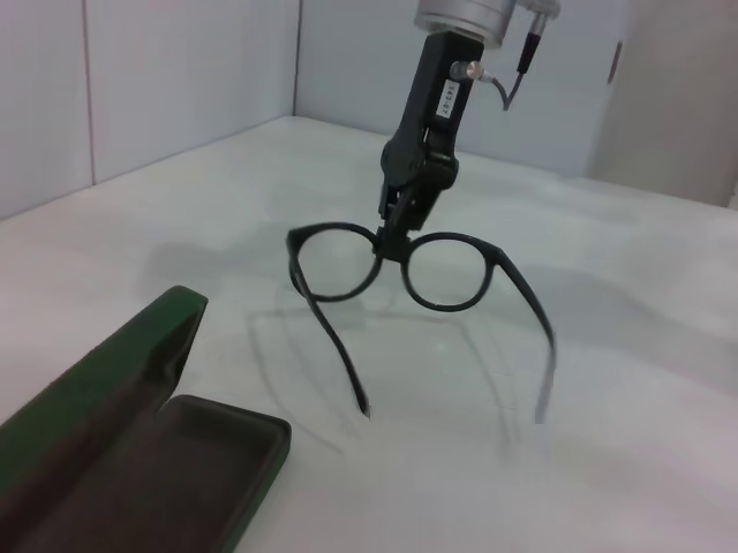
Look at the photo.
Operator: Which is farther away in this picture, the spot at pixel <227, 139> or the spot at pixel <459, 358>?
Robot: The spot at pixel <227, 139>
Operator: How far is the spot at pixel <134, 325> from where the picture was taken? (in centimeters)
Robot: ~29.0 cm
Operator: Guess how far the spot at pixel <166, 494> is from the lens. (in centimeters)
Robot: ~30.5 cm
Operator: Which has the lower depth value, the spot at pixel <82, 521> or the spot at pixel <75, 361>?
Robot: The spot at pixel <82, 521>
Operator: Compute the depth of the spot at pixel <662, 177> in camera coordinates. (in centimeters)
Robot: ~109.7 cm
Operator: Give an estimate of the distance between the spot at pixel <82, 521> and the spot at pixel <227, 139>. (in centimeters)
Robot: ~59.3 cm
